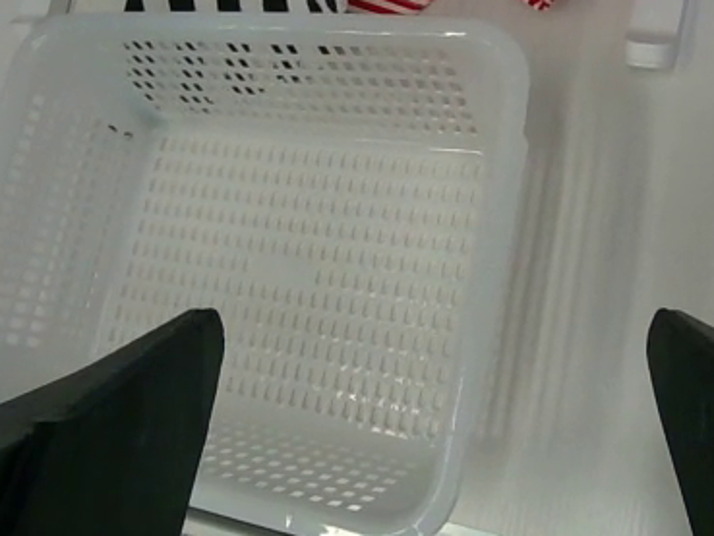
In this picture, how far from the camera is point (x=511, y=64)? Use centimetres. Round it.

36 cm

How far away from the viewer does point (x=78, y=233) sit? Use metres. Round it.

0.55 m

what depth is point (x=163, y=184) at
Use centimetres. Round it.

57 cm

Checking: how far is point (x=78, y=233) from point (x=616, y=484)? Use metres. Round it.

0.39 m

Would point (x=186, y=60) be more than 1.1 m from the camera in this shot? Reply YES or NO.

NO

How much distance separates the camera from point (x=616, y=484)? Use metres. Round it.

0.40 m

